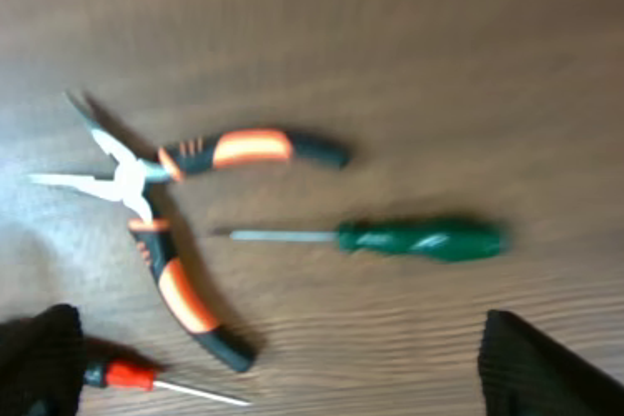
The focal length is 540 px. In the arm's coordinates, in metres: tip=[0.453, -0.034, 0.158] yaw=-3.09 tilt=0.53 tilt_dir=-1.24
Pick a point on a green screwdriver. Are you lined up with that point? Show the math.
Green screwdriver: at (446, 238)
Where the gripper would land: (337, 237)
Error right in the image ≈ 0.048 m
Error up in the image ≈ 0.002 m
Image right, in the arm's axes = (cos(yaw), sin(yaw)) = (cos(-3.09), sin(-3.09)) = (-0.999, -0.052)
Image up, in the arm's axes = (-sin(yaw), cos(yaw)) = (0.052, -0.999)
Move = error right × image right + error up × image up = 0.048 × (-0.999, -0.052) + 0.002 × (0.052, -0.999) = (-0.048, -0.004) m
Goal = tip + move = (0.453, -0.034) + (-0.048, -0.004) = (0.405, -0.038) m
Length of the move = √((-0.048)² + (-0.004)²) = 0.048 m
Lined up (within 0.02 m)? 0.048 ≥ 0.02, so no
